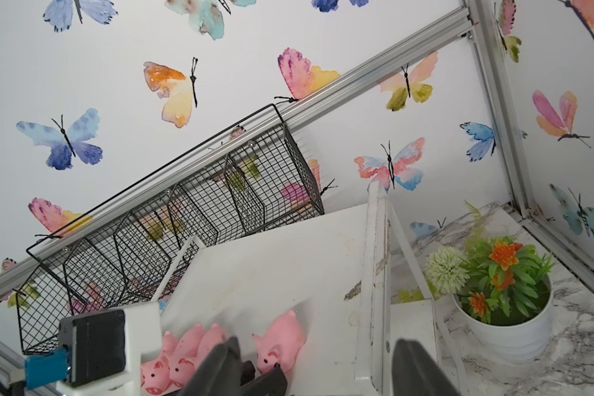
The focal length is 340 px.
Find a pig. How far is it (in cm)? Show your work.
Location: (279, 346)
Edges: (257, 364), (303, 331)
Apparent span = √((303 - 257)² + (364 - 331)²) = 57 px
Physical span ≈ 4.4 cm
Distance from the camera = focal length · physical span / apparent span = 340 · 4.4 / 57 = 26.2 cm
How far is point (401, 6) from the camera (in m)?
0.550
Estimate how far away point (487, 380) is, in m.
0.500
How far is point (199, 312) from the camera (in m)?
0.384
